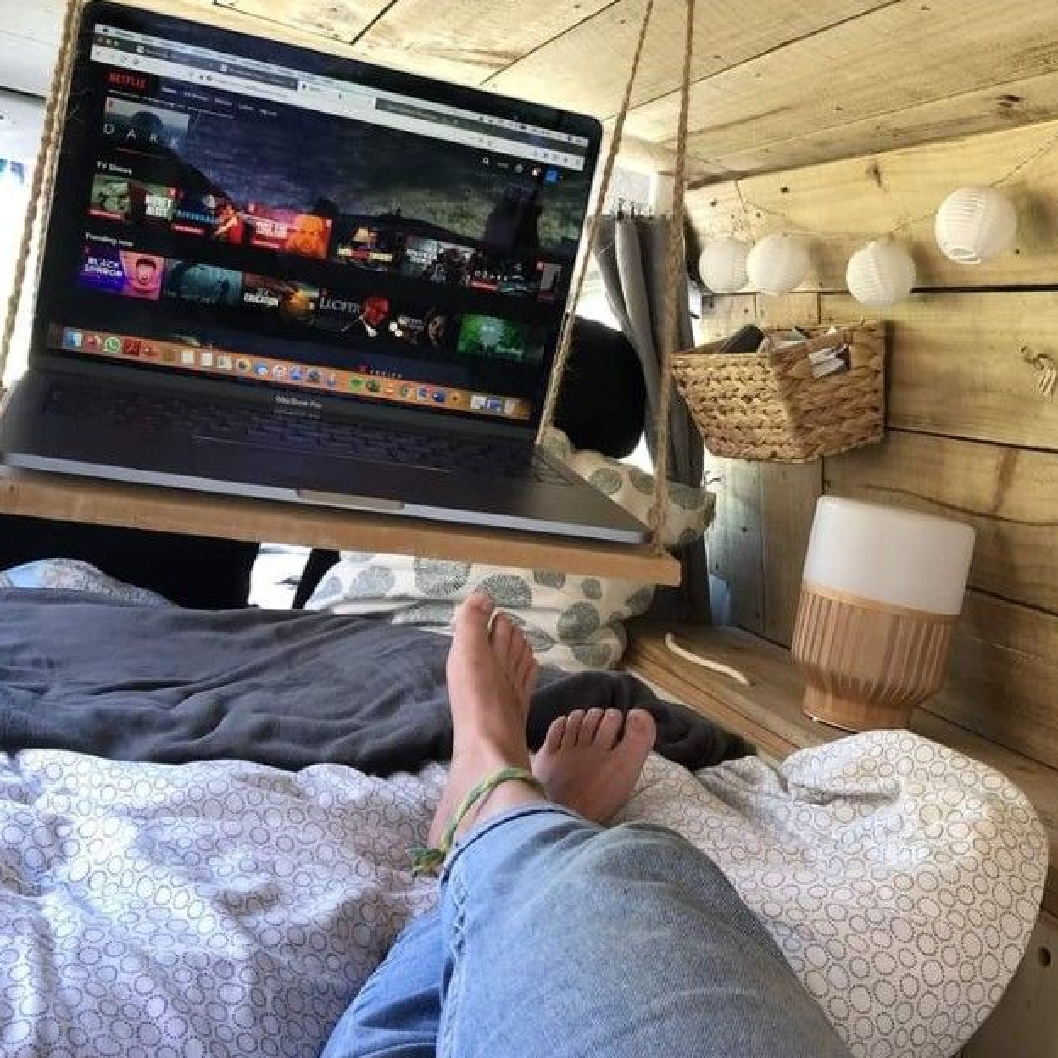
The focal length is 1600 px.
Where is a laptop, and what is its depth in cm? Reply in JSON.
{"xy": [306, 282], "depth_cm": 94.6}
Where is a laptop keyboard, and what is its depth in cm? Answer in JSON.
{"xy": [309, 436], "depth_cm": 86.5}
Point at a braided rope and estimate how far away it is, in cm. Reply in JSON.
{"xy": [675, 226], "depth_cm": 81.7}
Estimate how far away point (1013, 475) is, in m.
1.212
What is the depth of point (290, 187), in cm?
94.0
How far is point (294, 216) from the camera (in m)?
0.944
